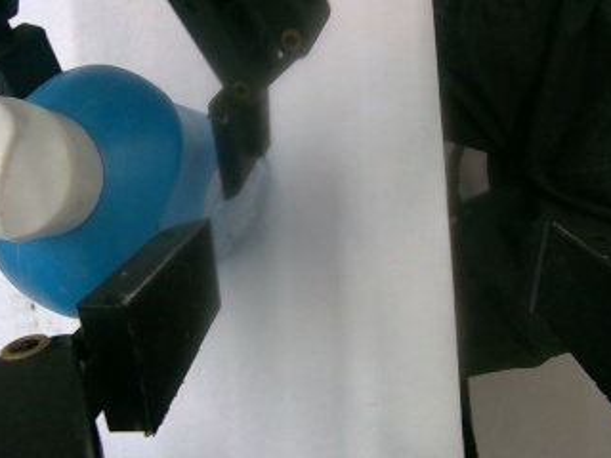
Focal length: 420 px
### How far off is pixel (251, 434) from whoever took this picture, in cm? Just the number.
29.7

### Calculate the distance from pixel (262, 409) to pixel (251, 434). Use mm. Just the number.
20

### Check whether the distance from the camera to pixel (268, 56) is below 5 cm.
no

